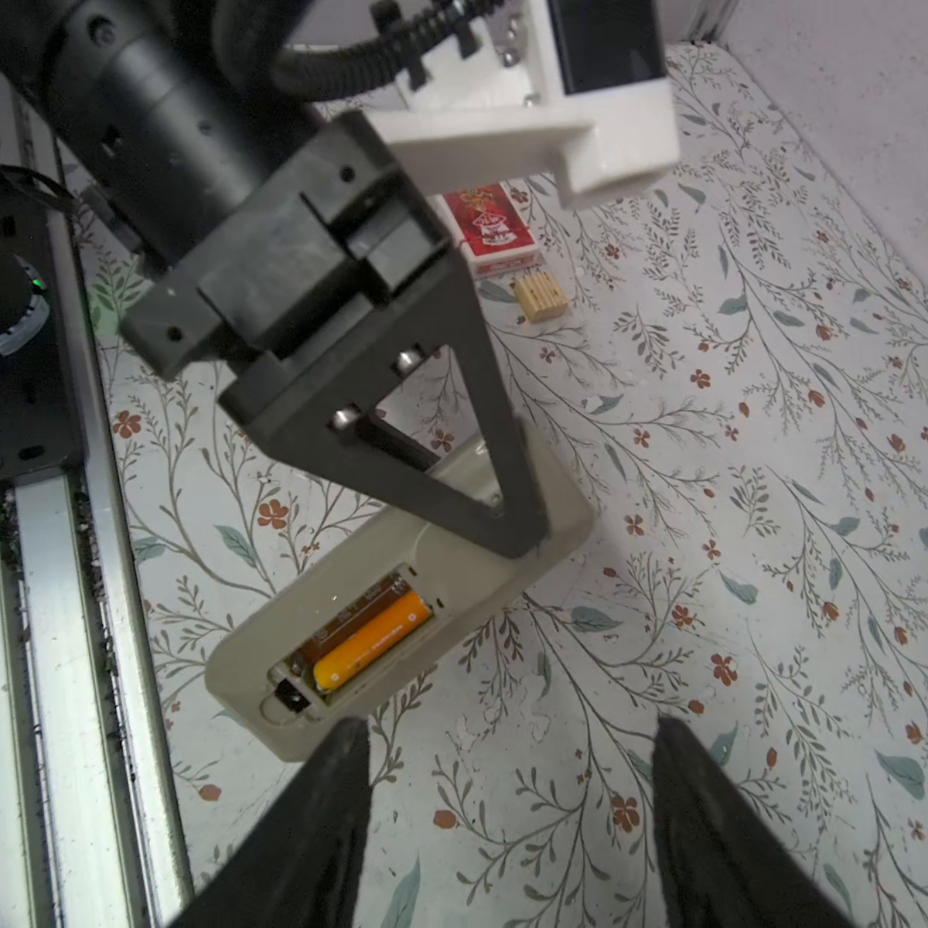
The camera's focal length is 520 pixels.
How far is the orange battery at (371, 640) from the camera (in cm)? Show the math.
True size ~ 4.1 cm
Edge pixels: (317, 684), (422, 600)
Size in pixels = sqrt((422 - 317)**2 + (684 - 600)**2) = 134 px
Depth = focal length * true size / size in pixels = 520 * 4.1 / 134 = 15.9 cm
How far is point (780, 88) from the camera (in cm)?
65.1
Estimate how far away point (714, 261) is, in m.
0.47
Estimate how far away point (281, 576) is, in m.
0.27
